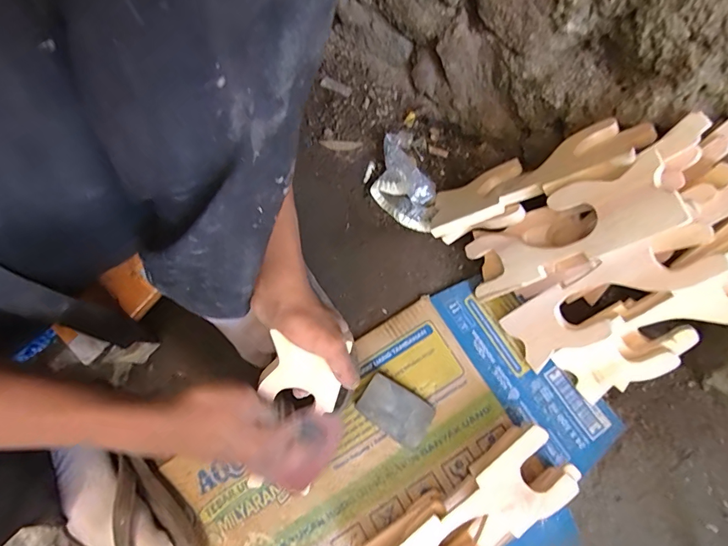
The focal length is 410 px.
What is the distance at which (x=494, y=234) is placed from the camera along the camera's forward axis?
48.7 cm

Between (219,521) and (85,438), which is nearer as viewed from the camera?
(85,438)

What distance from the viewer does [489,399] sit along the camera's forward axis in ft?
1.583

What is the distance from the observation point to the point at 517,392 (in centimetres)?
48.7

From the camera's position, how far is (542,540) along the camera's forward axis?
17.24 inches

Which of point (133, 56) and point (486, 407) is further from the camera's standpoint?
point (486, 407)

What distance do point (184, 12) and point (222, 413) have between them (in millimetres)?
295

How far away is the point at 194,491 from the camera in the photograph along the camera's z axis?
0.484 metres

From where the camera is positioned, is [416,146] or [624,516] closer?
[624,516]

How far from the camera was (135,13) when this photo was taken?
12.4 centimetres

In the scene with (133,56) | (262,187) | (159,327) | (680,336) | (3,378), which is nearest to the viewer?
(133,56)

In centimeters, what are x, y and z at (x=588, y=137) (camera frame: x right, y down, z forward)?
(23.5, -14.1, 43.3)

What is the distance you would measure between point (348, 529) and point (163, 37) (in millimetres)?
485

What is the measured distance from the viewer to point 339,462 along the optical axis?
1.565 feet

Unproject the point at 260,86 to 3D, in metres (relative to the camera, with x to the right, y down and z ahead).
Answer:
(-0.042, -0.076, 0.169)

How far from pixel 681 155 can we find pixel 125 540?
0.661 metres

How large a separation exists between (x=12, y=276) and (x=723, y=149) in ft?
2.041

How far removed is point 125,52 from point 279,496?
0.473m

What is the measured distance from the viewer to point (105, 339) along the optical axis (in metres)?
0.428

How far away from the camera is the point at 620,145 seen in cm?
40.2

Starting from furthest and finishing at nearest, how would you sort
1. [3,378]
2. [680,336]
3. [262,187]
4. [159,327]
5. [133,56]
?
1. [159,327]
2. [680,336]
3. [3,378]
4. [262,187]
5. [133,56]

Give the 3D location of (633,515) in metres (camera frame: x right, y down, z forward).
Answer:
(0.296, 0.266, 0.454)

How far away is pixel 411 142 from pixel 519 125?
145mm
